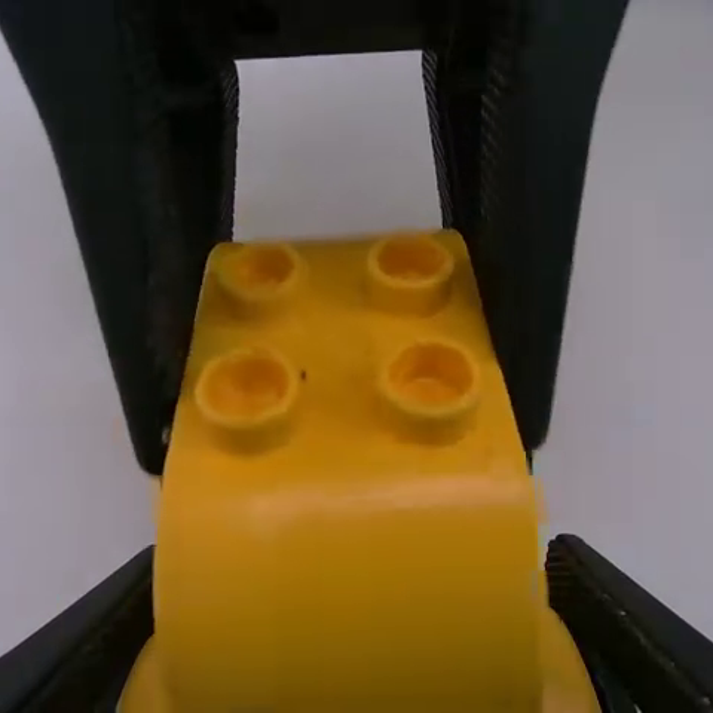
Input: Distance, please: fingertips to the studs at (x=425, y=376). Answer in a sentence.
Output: The Euclidean distance from the gripper fingertips to the studs at (x=425, y=376) is 5.1 centimeters.
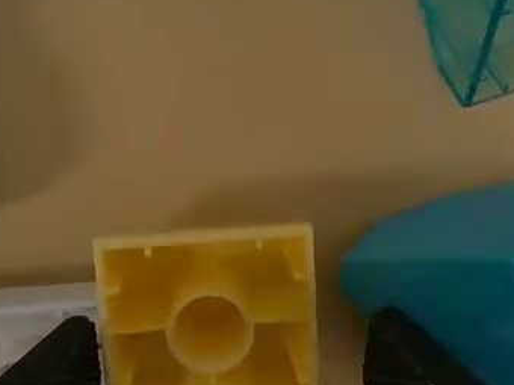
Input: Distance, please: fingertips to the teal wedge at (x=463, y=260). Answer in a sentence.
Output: The Euclidean distance from the gripper fingertips to the teal wedge at (x=463, y=260) is 3.8 centimeters.
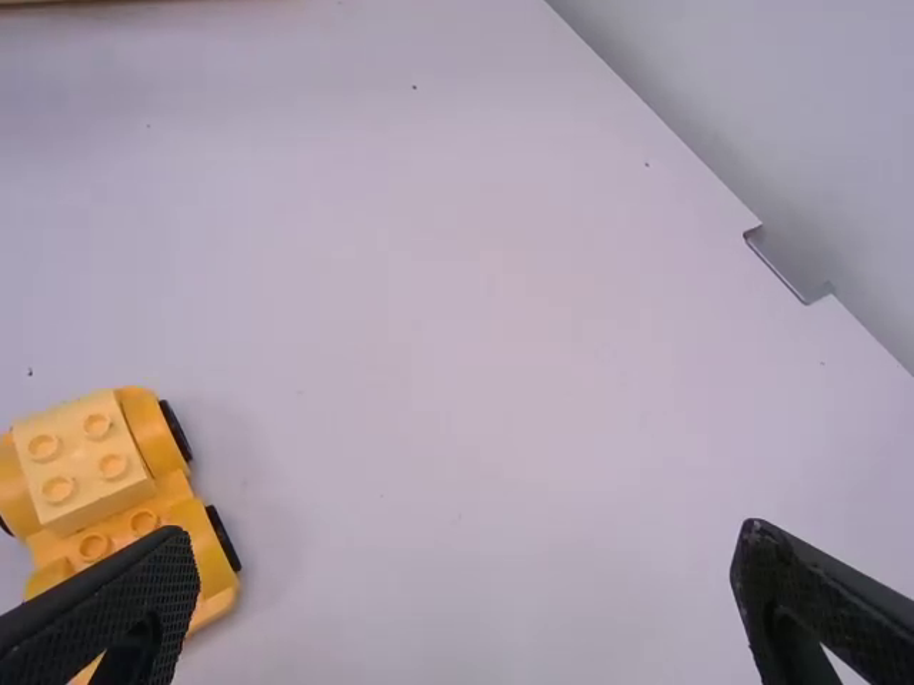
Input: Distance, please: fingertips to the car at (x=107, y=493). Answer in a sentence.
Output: The Euclidean distance from the gripper fingertips to the car at (x=107, y=493) is 14.3 centimeters.
